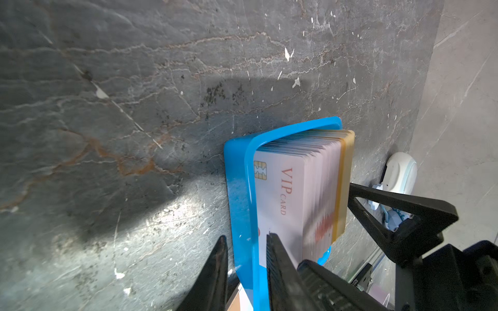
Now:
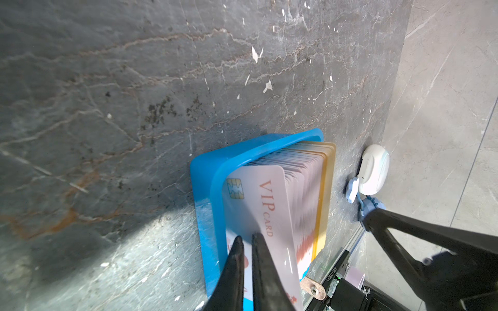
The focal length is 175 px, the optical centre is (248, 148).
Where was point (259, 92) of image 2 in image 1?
[289, 86]
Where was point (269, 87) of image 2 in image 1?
[297, 83]
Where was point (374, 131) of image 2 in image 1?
[400, 139]
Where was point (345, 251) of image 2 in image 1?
[368, 264]
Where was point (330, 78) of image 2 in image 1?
[353, 80]
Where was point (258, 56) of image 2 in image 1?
[290, 56]
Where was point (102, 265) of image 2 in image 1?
[164, 210]
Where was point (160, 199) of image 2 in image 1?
[208, 165]
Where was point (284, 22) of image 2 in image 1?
[312, 28]
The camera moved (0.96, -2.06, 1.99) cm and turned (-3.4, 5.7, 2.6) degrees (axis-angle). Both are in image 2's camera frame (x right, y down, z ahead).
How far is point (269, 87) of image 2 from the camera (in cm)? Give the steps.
Same point in image 1: (297, 83)
Lens distortion: small
Without the rotation = (297, 83) rotated by (3.4, -5.7, -2.6) degrees = (276, 71)
Parallax in y = 71 − 87 = -16 px
Pixels from centre = 71 − 148 = -77 px
Depth = (focal length × move down − pixels from centre × move ahead) ÷ parallax = (175 × (-2.06) − (-77) × 1.99) ÷ (-16) = (-360.5 − (-153.23)) ÷ (-16) = -207.27 ÷ (-16) = 13.0 cm
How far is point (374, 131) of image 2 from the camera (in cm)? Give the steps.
Same point in image 1: (400, 139)
Lens distortion: small
Without the rotation = (400, 139) rotated by (3.4, -5.7, -2.6) degrees = (372, 124)
Parallax in y = 124 − 131 = -7 px, too small to triangulate
Depth ≈ 40.8 cm
